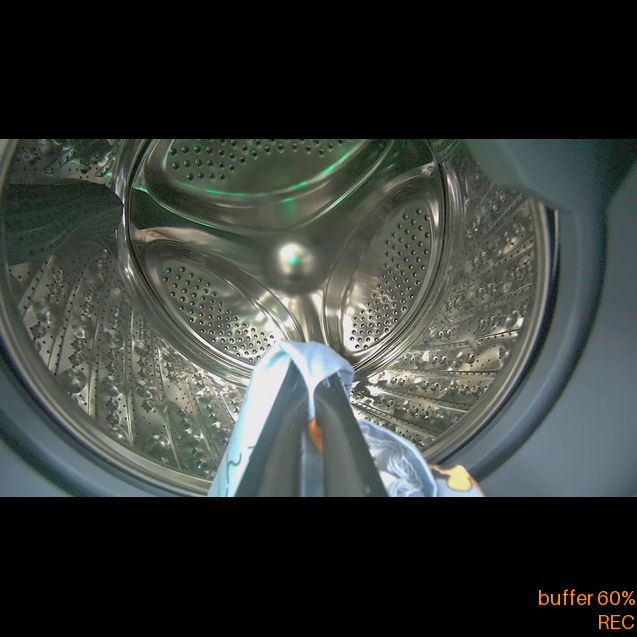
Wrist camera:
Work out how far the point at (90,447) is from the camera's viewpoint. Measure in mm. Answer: ~162 mm.
